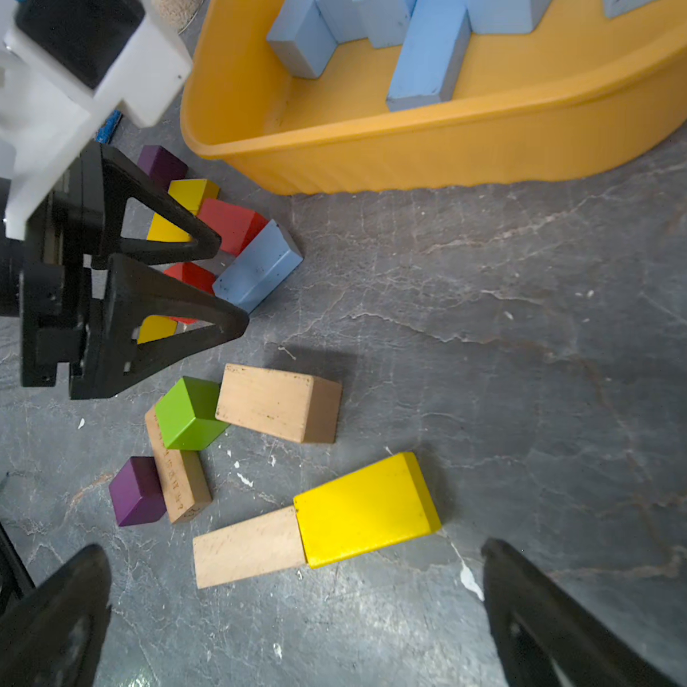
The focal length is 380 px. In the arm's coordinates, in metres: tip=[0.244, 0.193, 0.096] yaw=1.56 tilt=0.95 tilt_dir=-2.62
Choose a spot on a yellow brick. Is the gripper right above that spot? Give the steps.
Yellow brick: at (364, 510)
Spot straight below the gripper: (404, 529)
Offset right in the image ≈ -0.017 m
Offset up in the image ≈ 0.006 m
Image right, in the arm's axes = (cos(yaw), sin(yaw)) = (cos(1.56), sin(1.56)) = (0.011, 1.000)
Image up, in the arm's axes = (-sin(yaw), cos(yaw)) = (-1.000, 0.011)
Move = offset right * image right + offset up * image up = -0.017 * (0.011, 1.000) + 0.006 * (-1.000, 0.011) = (-0.006, -0.017) m
New position = tip + move = (0.244, 0.193) + (-0.006, -0.017) = (0.238, 0.176) m
Distance to move = sqrt((-0.006)^2 + (-0.017)^2) = 0.018 m
Lined up (within 0.02 m)? 0.018 < 0.02, so yes
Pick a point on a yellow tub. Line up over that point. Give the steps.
Yellow tub: at (441, 160)
Spot straight below the gripper: (404, 529)
Offset right in the image ≈ 0.036 m
Offset up in the image ≈ 0.131 m
Image right, in the arm's axes = (cos(yaw), sin(yaw)) = (cos(1.56), sin(1.56)) = (0.011, 1.000)
Image up, in the arm's axes = (-sin(yaw), cos(yaw)) = (-1.000, 0.011)
Move = offset right * image right + offset up * image up = 0.036 * (0.011, 1.000) + 0.131 * (-1.000, 0.011) = (-0.131, 0.037) m
New position = tip + move = (0.244, 0.193) + (-0.131, 0.037) = (0.113, 0.230) m
Distance to move = sqrt((-0.131)^2 + 0.037^2) = 0.136 m
Lined up before moving (within 0.02 m)? 0.136 >= 0.02, so no
